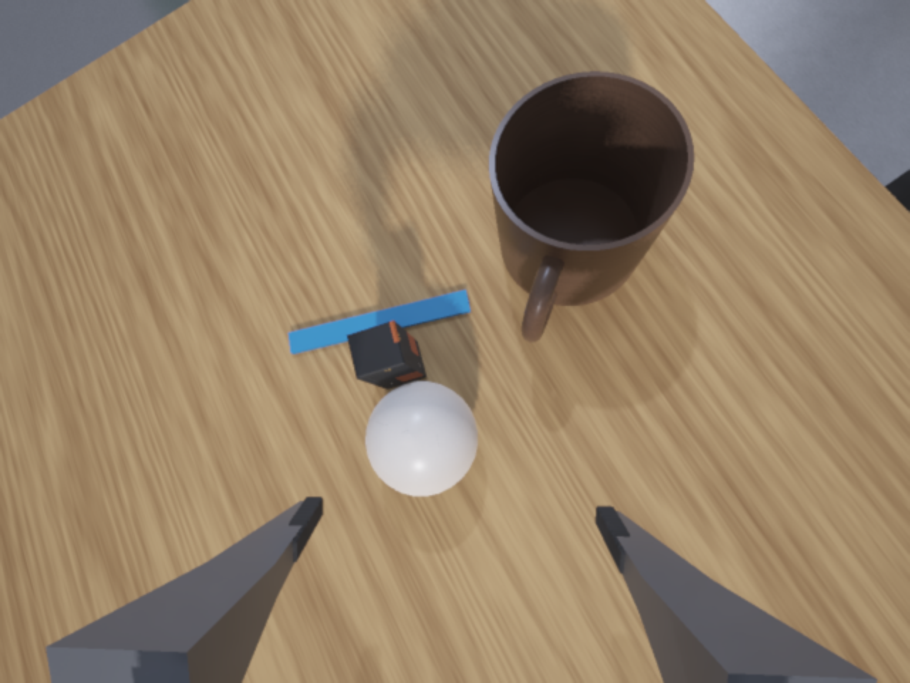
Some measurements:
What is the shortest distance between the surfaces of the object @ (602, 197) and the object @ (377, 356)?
5.7 cm

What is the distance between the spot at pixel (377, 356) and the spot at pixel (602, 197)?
16.5 cm

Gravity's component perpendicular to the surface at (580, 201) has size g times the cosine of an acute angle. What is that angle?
0°

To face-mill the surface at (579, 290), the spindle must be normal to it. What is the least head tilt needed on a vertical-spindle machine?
89°

